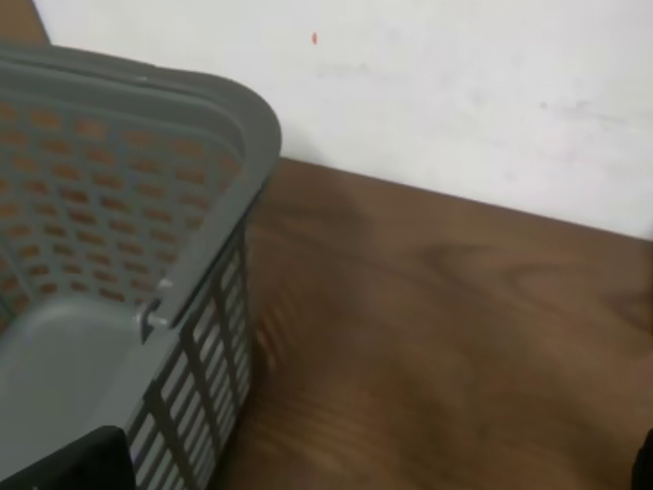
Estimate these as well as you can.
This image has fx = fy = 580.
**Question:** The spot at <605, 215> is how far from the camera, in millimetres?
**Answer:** 624 mm

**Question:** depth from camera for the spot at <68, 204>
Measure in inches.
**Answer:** 19.0 in

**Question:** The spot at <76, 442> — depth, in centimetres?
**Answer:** 8.8 cm

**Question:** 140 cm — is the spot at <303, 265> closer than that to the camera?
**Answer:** Yes

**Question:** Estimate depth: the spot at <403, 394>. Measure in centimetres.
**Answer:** 51.7 cm

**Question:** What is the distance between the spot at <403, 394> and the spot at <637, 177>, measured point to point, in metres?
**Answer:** 0.329 m

